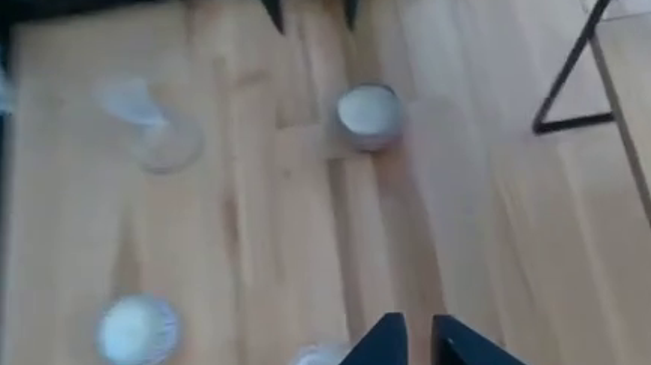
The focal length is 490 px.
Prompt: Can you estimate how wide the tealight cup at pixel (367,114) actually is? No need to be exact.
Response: In reality, the tealight cup at pixel (367,114) is 6 centimeters wide.

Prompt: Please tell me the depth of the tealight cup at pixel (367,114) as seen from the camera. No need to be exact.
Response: The tealight cup at pixel (367,114) has a depth from the camera of 45 centimeters.

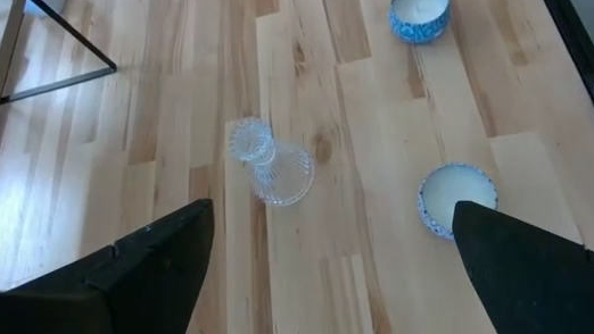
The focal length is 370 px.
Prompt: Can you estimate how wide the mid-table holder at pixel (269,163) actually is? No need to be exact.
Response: In reality, the mid-table holder at pixel (269,163) is 6 centimeters wide.

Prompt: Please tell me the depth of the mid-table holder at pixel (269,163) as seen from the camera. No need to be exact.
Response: The mid-table holder at pixel (269,163) has a depth from the camera of 33 centimeters.

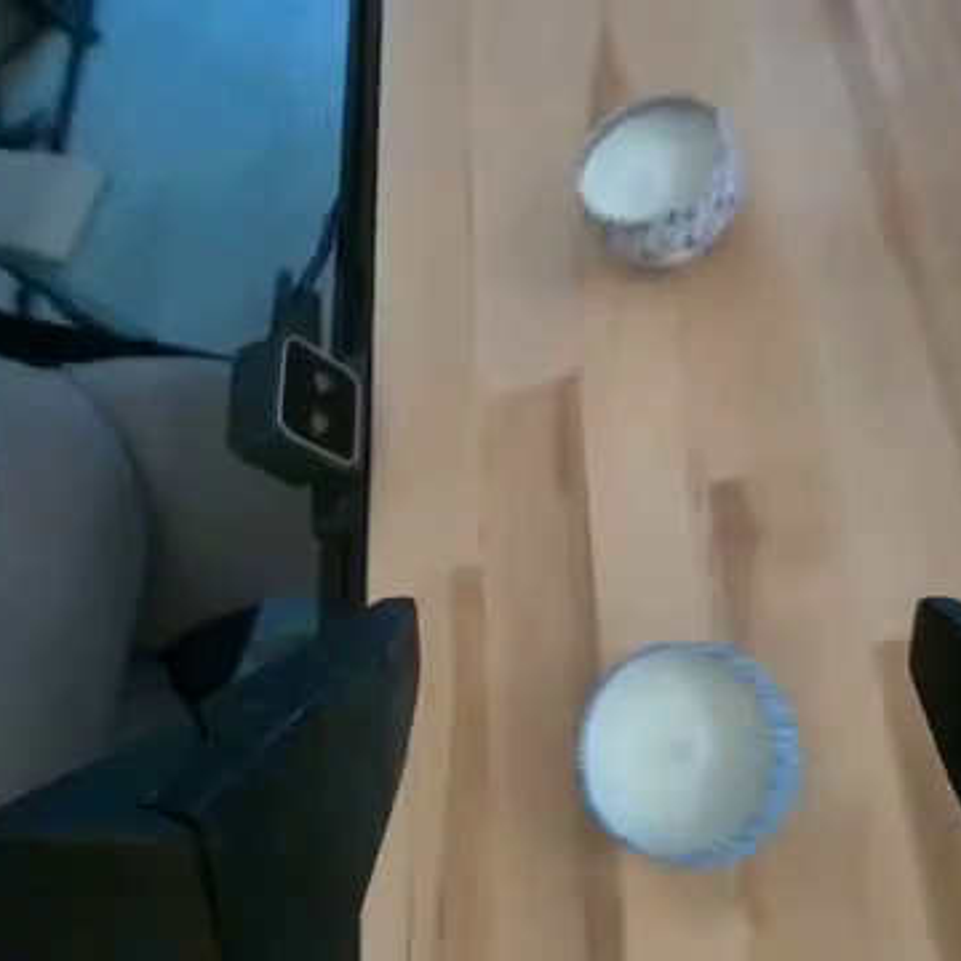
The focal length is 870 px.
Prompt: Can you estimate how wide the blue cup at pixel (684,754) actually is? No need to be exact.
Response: In reality, the blue cup at pixel (684,754) is 6 centimeters wide.

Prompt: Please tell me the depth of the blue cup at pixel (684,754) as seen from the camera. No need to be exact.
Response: The blue cup at pixel (684,754) has a depth from the camera of 24 centimeters.

